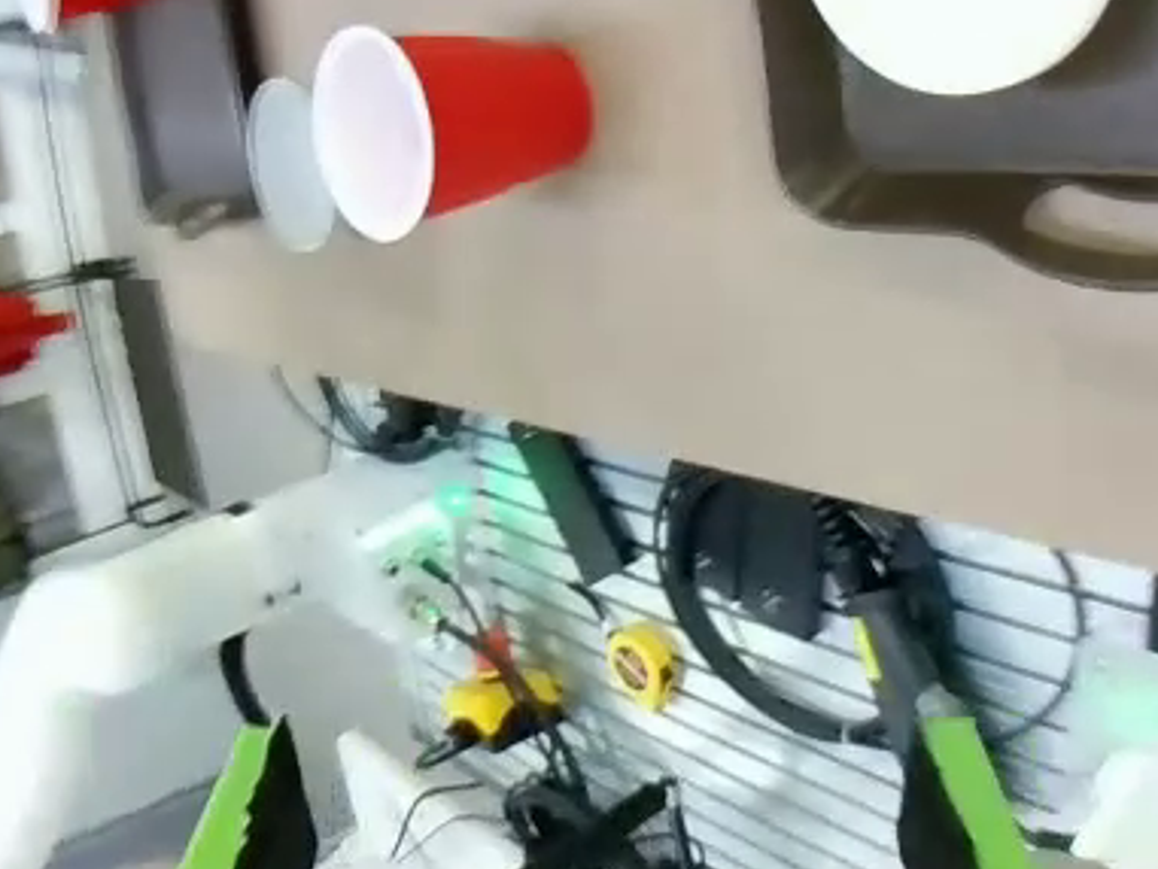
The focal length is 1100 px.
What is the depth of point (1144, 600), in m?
0.517
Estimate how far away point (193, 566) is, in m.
0.905
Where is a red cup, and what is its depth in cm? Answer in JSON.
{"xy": [430, 123], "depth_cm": 43.7}
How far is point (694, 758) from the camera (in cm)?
87.1
